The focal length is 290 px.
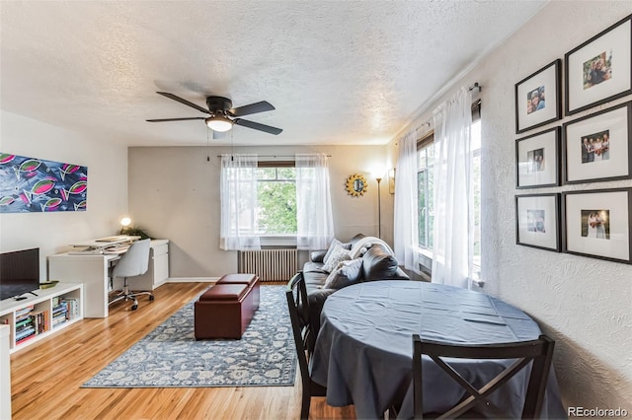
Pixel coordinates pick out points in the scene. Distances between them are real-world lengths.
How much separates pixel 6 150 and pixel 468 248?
480 cm

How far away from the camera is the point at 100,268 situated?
3.62m

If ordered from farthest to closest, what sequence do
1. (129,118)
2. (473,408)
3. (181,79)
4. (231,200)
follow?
(231,200) → (129,118) → (181,79) → (473,408)

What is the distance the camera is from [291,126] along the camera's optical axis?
4.00 m

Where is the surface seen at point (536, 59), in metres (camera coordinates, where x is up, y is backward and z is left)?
(0.86, -1.66, -1.26)

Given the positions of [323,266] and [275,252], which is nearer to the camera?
[323,266]

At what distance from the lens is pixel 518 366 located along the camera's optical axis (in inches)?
39.3

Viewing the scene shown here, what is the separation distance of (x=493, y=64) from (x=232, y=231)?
4360 mm

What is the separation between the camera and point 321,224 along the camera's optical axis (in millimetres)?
5090

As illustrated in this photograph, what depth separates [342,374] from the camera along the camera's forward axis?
4.57ft

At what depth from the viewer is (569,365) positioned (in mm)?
1468

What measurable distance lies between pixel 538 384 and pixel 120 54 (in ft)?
9.65

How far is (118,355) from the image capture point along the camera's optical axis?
269 centimetres

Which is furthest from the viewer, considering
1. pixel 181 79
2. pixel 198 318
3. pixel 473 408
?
pixel 198 318

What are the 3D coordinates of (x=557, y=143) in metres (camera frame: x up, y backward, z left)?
(0.35, -1.52, -1.27)

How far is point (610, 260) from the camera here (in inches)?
49.2

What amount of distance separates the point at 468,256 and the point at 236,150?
13.9 ft

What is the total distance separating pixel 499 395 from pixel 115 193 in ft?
18.7

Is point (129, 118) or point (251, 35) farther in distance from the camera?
point (129, 118)

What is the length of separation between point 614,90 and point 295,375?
102 inches

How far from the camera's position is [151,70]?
7.48 ft

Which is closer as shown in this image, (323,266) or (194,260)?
(323,266)

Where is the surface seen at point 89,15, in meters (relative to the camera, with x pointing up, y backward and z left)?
(1.10, -1.63, 1.28)
